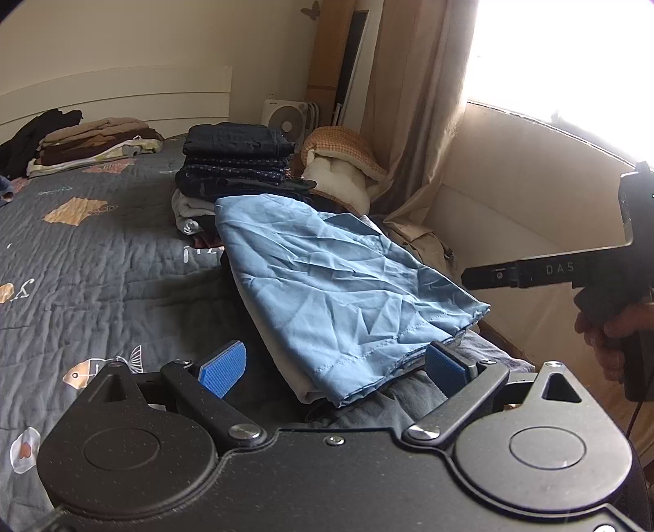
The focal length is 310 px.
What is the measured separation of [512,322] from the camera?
3.572 feet

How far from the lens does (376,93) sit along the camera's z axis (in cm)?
141.6

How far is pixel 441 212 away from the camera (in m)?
1.273

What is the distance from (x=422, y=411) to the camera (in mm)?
346

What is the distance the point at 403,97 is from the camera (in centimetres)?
112.0

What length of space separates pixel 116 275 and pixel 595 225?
1.352 metres

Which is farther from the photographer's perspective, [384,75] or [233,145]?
[384,75]

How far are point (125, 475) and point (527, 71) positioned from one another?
1.431 meters

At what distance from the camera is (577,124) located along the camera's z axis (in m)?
0.771

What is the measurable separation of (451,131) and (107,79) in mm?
1816

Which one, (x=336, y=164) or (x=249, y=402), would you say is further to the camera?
(x=336, y=164)

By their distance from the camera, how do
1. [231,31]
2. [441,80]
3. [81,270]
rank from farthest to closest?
1. [231,31]
2. [441,80]
3. [81,270]

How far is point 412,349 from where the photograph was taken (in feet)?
1.020

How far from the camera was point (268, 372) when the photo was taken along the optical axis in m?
0.358

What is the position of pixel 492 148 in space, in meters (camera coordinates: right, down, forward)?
(0.614, -0.473, 1.009)

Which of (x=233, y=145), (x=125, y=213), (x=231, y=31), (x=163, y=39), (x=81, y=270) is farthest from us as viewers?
(x=231, y=31)

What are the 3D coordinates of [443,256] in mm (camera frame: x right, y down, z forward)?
(427, -53, 1154)

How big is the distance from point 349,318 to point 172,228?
50.3cm

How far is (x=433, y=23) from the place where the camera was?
35.79 inches

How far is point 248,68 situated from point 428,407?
6.590 feet

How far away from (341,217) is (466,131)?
2.886 ft

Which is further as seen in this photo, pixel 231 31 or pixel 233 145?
pixel 231 31

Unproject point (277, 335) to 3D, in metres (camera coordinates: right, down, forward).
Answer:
(-0.059, 0.067, 0.306)
